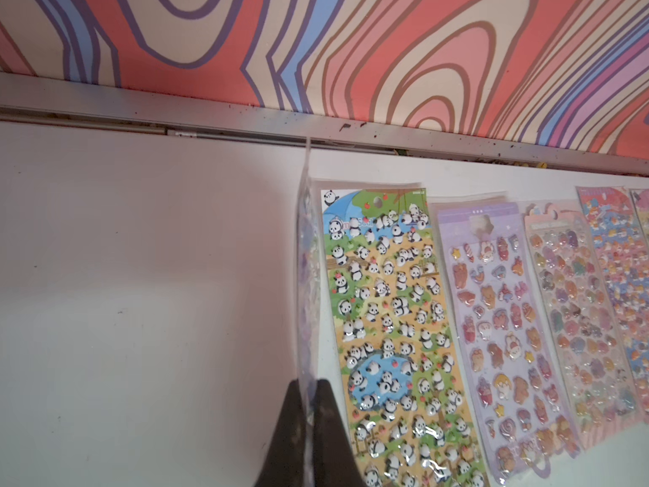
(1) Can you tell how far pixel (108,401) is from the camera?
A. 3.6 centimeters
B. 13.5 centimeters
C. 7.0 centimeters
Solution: B.
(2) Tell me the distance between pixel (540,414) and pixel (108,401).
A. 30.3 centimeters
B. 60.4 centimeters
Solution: A.
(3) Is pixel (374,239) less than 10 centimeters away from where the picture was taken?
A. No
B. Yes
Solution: A.
